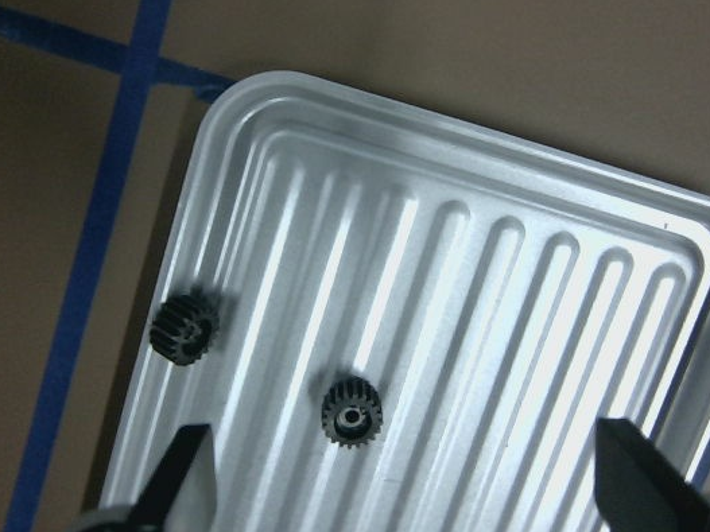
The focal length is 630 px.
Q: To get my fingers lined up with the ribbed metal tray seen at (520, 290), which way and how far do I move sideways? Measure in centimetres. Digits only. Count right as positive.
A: 4.8
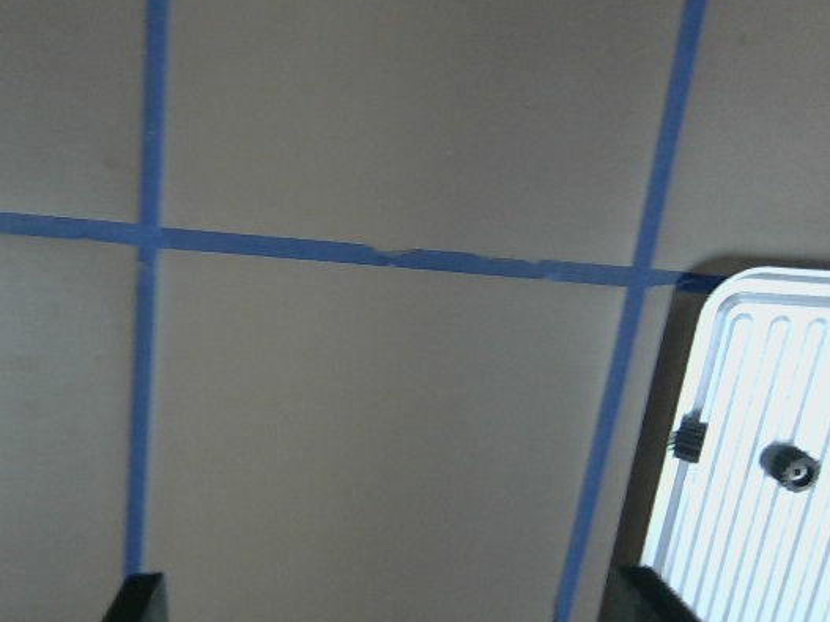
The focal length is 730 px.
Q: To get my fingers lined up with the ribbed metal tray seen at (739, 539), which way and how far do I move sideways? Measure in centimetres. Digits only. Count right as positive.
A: 21.2
